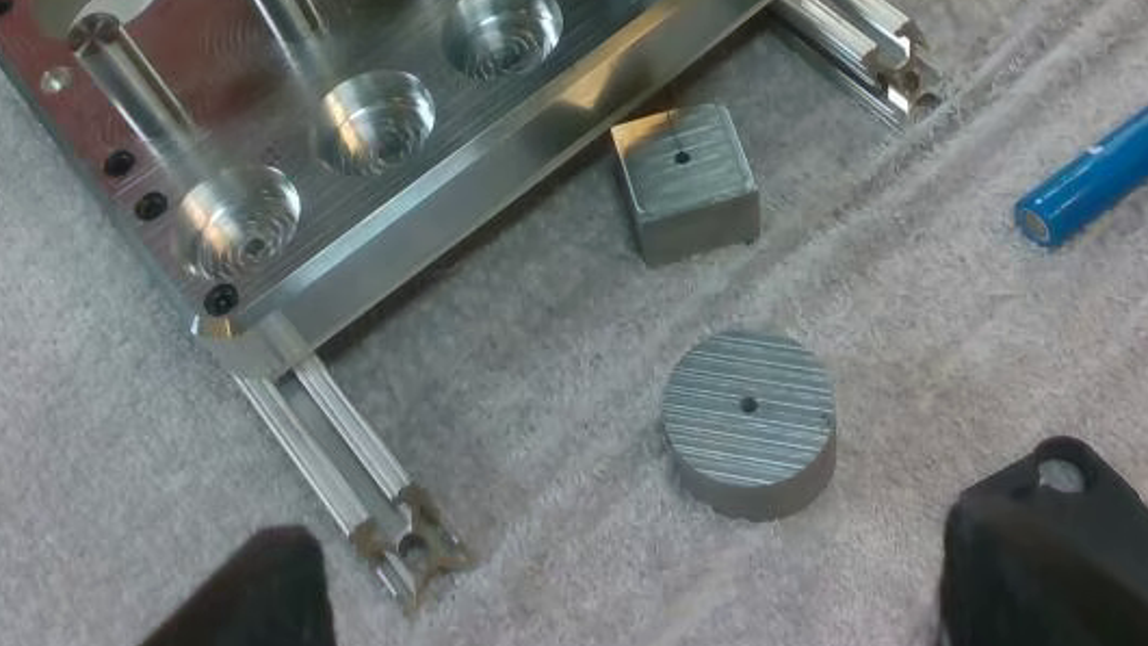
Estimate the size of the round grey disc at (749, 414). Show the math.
Actual size: about 5.3 cm
Edge pixels: (749, 334), (749, 519)
Size in pixels = 519 - 334 = 185 px
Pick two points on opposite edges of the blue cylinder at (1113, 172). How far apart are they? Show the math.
Actual size: about 1.7 cm
Edge pixels: (1094, 146), (1127, 192)
Size in pixels = sqrt((1127 - 1094)^2 + (192 - 146)^2) = 57 px
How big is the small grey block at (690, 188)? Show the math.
Actual size: about 4.7 cm
Edge pixels: (671, 111), (706, 250)
Size in pixels = sqrt((706 - 671)^2 + (250 - 111)^2) = 143 px
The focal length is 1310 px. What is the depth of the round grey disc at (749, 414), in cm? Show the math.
Depth = focal length * actual size / size in pixels = 1310 * 5.3 / 185 = 37.5 cm
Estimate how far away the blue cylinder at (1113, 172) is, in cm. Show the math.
Depth = focal length * actual size / size in pixels = 1310 * 1.7 / 57 = 39.1 cm
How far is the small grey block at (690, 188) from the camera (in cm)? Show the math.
Depth = focal length * actual size / size in pixels = 1310 * 4.7 / 143 = 43.1 cm
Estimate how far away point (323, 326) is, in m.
0.41
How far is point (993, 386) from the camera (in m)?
0.40
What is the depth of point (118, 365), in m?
0.46
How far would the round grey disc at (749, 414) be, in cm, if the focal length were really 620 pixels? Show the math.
Depth = focal length * actual size / size in pixels = 620 * 5.3 / 185 = 17.8 cm
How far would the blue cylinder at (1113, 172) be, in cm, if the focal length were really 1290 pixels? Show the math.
Depth = focal length * actual size / size in pixels = 1290 * 1.7 / 57 = 38.5 cm
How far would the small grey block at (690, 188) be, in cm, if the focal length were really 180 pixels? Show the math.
Depth = focal length * actual size / size in pixels = 180 * 4.7 / 143 = 5.9 cm
